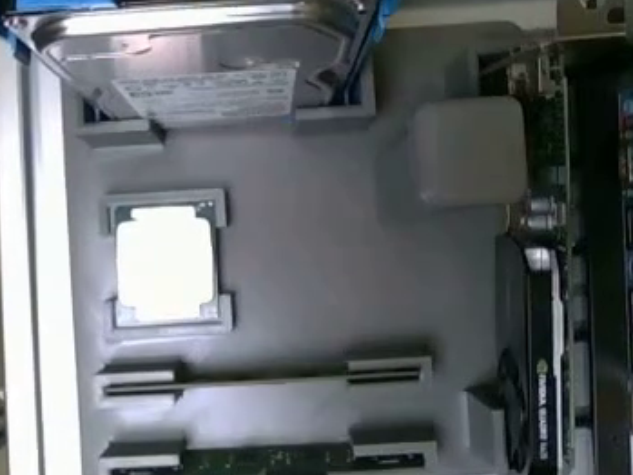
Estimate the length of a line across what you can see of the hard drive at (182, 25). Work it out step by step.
Real size ≈ 11.0 cm
Opposite edges: (3, 35), (388, 15)
Size in pixels = √((388 - 3)² + (35 - 15)²) = 386 px
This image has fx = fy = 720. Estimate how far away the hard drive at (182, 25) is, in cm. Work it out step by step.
Distance from the camera = focal length × real size / size in pixels = 720 × 11.0 / 386 = 20.5 cm
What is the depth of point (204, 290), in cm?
31.6
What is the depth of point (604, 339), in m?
0.313
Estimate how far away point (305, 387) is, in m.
0.325
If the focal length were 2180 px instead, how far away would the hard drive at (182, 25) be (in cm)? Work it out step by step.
Distance from the camera = focal length × real size / size in pixels = 2180 × 11.0 / 386 = 62.1 cm
